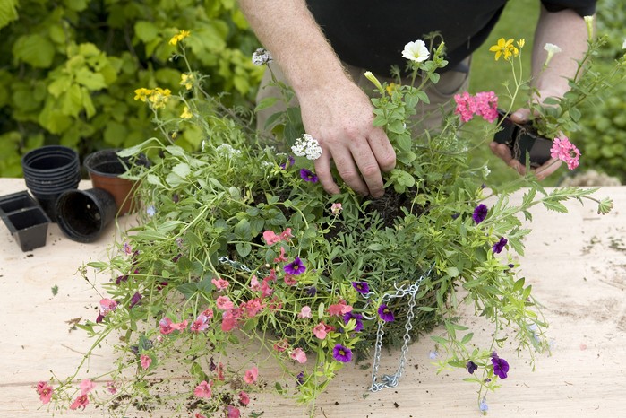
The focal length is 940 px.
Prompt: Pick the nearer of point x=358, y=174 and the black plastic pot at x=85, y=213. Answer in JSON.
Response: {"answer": "point x=358, y=174"}

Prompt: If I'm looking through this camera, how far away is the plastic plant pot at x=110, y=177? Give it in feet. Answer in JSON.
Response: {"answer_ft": 4.9}

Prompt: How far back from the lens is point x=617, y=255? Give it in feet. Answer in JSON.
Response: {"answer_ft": 4.9}

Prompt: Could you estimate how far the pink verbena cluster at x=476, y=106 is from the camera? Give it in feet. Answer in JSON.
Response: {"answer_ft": 4.5}

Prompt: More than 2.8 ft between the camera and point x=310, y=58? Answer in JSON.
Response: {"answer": true}

